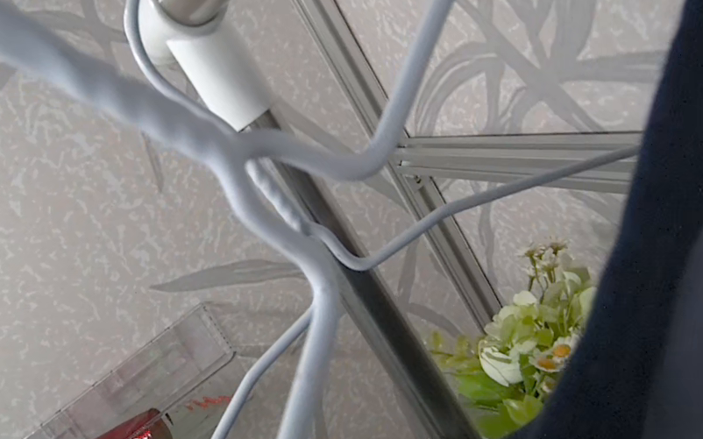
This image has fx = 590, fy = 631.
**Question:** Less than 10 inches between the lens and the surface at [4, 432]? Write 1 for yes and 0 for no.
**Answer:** 0

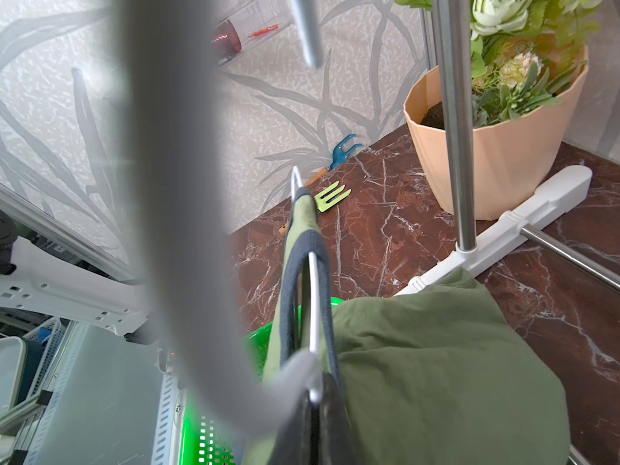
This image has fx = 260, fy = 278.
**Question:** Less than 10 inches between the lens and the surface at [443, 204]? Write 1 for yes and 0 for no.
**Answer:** 0

